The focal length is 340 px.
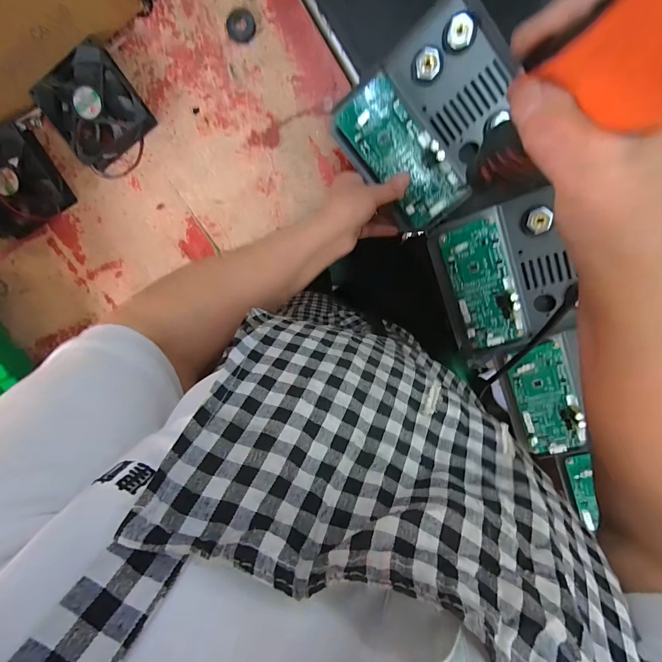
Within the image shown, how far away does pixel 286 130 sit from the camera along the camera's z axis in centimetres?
38.6

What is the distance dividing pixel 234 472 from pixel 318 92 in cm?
40.4

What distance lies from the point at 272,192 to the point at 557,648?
41.9 cm

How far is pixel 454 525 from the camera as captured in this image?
0.13 m

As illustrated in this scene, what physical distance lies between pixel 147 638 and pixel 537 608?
12.6 cm

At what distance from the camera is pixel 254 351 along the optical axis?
0.616 ft

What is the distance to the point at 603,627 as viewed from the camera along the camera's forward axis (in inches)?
5.54

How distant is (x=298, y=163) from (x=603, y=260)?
1.081ft

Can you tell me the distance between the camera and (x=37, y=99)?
0.36 metres

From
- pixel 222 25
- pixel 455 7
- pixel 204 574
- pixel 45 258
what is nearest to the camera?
pixel 204 574

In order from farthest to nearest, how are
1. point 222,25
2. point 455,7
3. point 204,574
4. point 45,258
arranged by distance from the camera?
point 45,258 > point 222,25 > point 455,7 > point 204,574

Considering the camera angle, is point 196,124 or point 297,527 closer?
point 297,527

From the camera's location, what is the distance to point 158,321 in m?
0.24

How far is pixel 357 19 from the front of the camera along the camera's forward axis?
347 millimetres

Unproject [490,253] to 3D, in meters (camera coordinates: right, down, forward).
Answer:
(0.174, -0.085, 0.368)

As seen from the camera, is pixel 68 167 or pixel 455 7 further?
pixel 68 167

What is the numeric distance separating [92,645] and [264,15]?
506 millimetres

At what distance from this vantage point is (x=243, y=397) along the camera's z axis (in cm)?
16.1

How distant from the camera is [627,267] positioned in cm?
15.6

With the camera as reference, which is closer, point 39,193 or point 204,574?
point 204,574

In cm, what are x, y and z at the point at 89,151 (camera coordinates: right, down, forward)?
(-26.9, -19.9, 37.5)

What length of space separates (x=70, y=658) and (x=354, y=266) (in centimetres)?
91.9

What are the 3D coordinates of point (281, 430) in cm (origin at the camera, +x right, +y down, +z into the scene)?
(-2.2, 4.5, 15.3)
